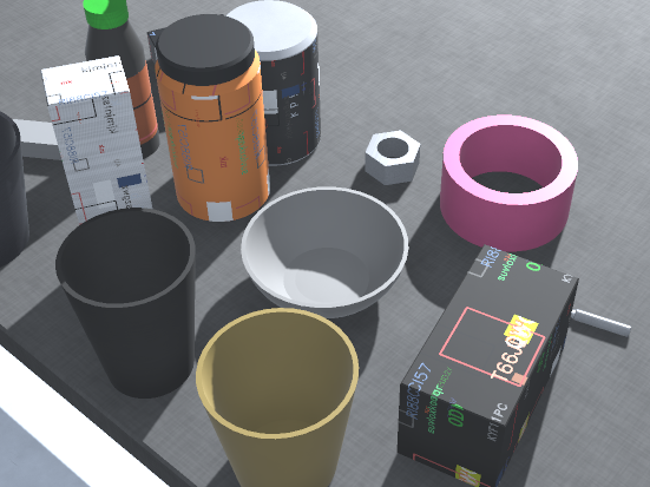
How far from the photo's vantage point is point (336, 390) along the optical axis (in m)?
0.625

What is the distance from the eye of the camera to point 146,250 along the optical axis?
2.223ft

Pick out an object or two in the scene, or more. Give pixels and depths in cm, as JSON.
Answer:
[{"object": "cup", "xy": [280, 395], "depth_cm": 65.5}, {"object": "bowl", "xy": [325, 250], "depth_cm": 76.9}]

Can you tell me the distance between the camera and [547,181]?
806 millimetres

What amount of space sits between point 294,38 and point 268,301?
19.3 centimetres

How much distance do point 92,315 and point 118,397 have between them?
93mm

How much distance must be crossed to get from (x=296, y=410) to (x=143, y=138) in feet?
0.926

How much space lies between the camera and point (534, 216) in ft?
2.444

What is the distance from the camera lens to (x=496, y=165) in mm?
825

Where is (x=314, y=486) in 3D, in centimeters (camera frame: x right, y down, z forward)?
(-0.6, 14.2, 61.9)

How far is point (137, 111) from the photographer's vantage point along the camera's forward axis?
815mm

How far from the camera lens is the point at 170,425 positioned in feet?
2.209

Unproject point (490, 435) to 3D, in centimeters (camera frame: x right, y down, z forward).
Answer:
(9.3, 10.9, 59.1)

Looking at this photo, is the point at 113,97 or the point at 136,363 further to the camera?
the point at 136,363

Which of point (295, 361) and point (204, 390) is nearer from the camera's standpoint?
point (204, 390)

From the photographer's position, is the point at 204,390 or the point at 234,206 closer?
the point at 204,390

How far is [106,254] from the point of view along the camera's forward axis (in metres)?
0.671

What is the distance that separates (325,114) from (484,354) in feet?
1.090
